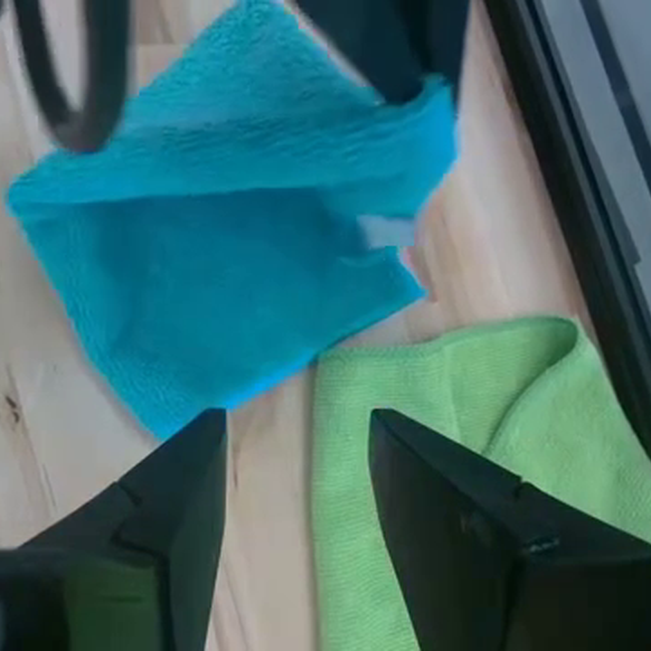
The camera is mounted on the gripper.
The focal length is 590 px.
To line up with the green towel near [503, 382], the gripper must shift right.
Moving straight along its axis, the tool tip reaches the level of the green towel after 168 mm.
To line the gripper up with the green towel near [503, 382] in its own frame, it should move 119 mm right and 72 mm down.
